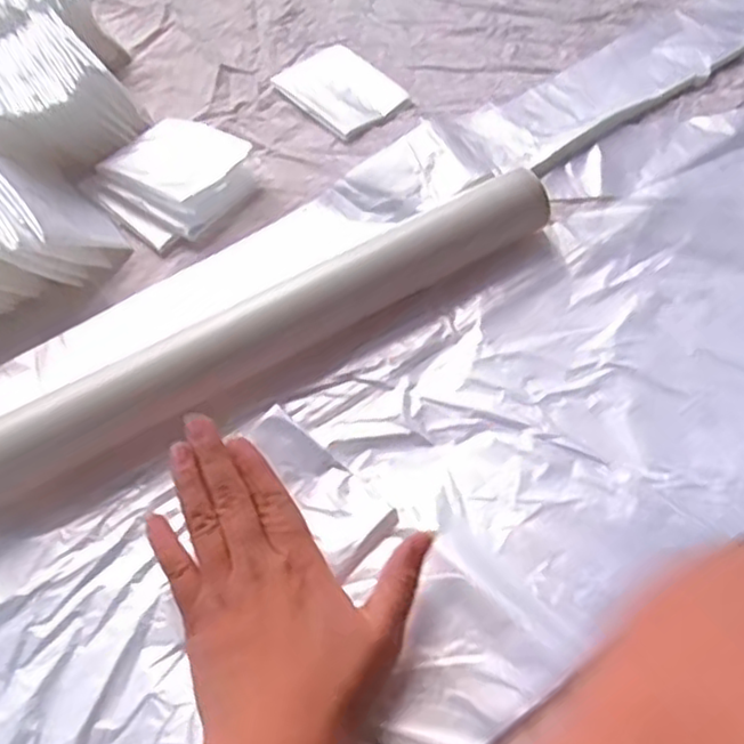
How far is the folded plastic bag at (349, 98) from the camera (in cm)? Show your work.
Endpoints: (271, 78), (409, 99)
True size ≈ 10.0 cm
Apparent size = √((409 − 271)² + (99 − 78)²) = 140 px
Focal length ≈ 780 px
Depth = focal length × true size ÷ apparent size = 780 × 10.0 ÷ 140 = 55.7 cm
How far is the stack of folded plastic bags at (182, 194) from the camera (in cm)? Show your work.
Endpoints: (134, 233), (249, 141)
True size ≈ 9.6 cm
Apparent size = √((249 − 134)² + (233 − 141)²) = 147 px
Depth = focal length × true size ÷ apparent size = 780 × 9.6 ÷ 147 = 50.9 cm
